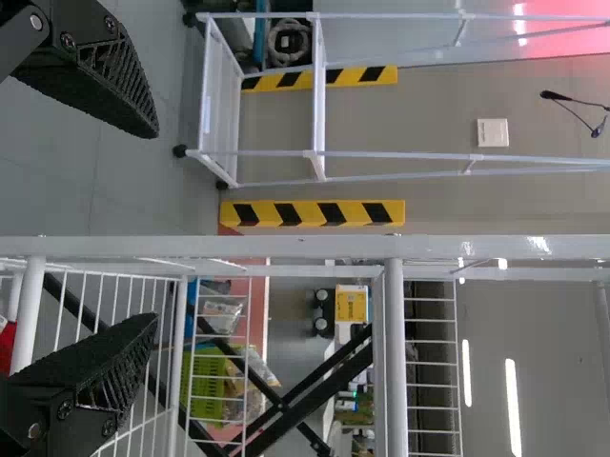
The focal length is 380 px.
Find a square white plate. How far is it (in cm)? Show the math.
Location: (494, 132)
Edges: (475, 133), (508, 133)
Size in pixels = 508 - 475 = 33 px
True size: about 13.0 cm
Distance = focal length * true size / size in pixels = 380 * 13.0 / 33 = 149.7 cm
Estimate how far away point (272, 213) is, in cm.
160.3
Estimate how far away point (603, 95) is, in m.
1.477
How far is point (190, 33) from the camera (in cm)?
151.8
